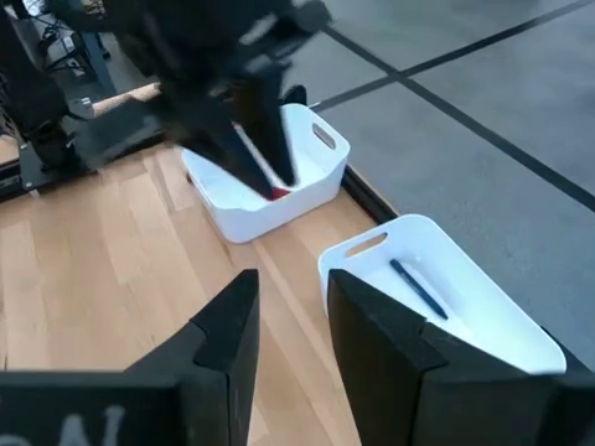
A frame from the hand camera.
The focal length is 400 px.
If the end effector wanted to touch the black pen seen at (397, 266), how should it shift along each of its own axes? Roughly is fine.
right: 162 millimeters; down: 164 millimeters; forward: 335 millimeters
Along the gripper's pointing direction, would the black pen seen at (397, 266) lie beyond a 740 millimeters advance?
no
